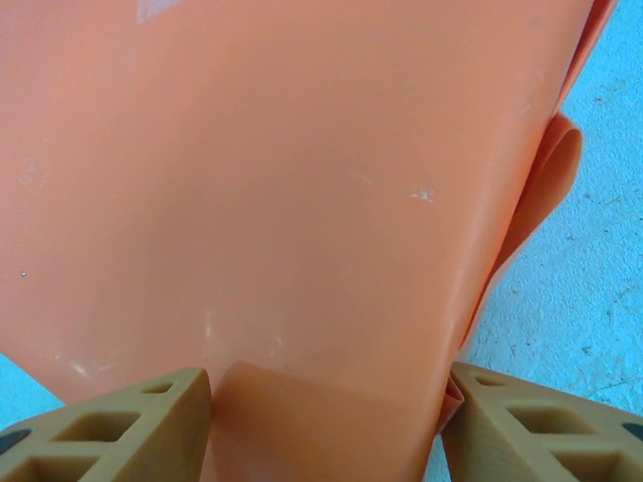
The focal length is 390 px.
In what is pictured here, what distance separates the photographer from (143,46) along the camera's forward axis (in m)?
0.12

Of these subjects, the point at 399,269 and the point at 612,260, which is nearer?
the point at 399,269

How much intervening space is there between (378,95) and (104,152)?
0.09m

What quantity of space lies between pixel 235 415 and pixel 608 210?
0.424 feet

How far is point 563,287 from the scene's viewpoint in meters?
0.13

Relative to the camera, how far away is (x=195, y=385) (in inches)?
3.24

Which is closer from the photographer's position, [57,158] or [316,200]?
[316,200]

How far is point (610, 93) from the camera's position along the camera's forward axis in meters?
0.13

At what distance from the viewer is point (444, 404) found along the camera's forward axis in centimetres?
8.2

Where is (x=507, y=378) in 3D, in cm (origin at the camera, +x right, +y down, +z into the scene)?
(3.9, 2.9, 8.0)

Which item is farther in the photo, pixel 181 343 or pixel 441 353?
pixel 181 343

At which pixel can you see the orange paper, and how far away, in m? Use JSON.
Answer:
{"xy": [300, 180], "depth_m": 0.090}

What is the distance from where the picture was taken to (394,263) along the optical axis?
78 millimetres

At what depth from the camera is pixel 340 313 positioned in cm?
8.1

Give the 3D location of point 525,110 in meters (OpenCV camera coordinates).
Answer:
(0.039, -0.024, 0.073)

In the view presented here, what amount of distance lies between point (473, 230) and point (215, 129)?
68 millimetres

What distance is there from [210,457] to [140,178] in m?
0.08

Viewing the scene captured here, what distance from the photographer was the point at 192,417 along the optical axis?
8.0 centimetres
